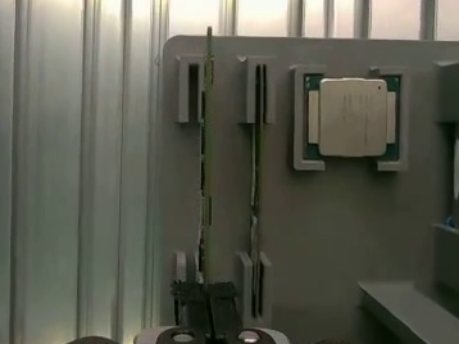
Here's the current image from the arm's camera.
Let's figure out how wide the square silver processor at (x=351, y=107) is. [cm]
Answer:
4.3 cm
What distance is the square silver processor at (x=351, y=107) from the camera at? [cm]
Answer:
27.8 cm
